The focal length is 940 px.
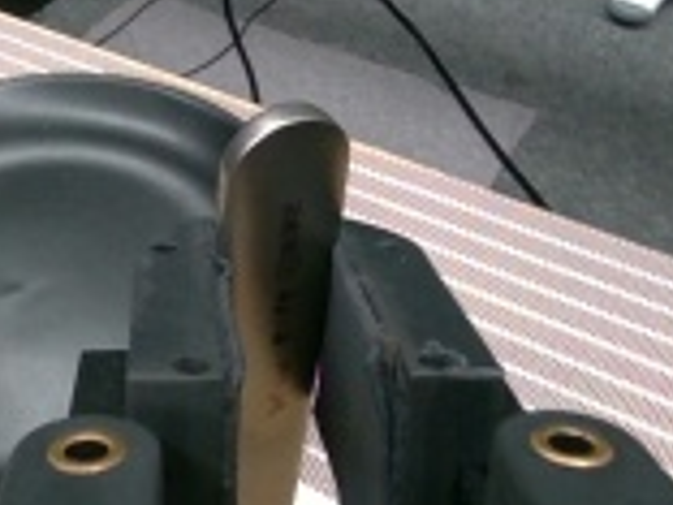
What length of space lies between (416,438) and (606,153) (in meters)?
1.322

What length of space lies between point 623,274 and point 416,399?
0.992 feet

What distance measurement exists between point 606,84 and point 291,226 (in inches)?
55.92

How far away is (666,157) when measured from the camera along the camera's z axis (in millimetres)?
1336

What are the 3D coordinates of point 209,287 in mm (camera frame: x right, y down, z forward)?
(-12, 3, 88)

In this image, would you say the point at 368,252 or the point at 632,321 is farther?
the point at 632,321

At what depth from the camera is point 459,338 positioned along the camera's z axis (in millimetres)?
82

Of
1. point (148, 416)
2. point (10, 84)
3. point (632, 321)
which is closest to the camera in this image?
point (148, 416)

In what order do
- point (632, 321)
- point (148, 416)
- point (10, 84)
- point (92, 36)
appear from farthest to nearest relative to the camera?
1. point (92, 36)
2. point (10, 84)
3. point (632, 321)
4. point (148, 416)

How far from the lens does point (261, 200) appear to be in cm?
9.4

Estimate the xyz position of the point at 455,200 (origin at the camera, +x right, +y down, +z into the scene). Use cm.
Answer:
(4.5, -2.1, 38.3)

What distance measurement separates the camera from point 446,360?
0.260ft

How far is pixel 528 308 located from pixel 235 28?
1264 mm

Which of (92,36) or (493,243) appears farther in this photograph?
(92,36)

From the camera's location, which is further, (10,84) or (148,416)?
(10,84)

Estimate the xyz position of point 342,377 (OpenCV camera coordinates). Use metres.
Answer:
(0.000, 0.012, 0.093)

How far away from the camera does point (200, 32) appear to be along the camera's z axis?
151.7 cm

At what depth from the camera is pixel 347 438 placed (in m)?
0.090

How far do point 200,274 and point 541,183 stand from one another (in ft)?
4.077

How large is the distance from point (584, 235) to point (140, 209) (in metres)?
0.170

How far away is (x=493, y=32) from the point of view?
1.524m

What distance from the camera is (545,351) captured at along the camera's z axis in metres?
0.338

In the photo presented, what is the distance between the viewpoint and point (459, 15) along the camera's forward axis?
5.092ft
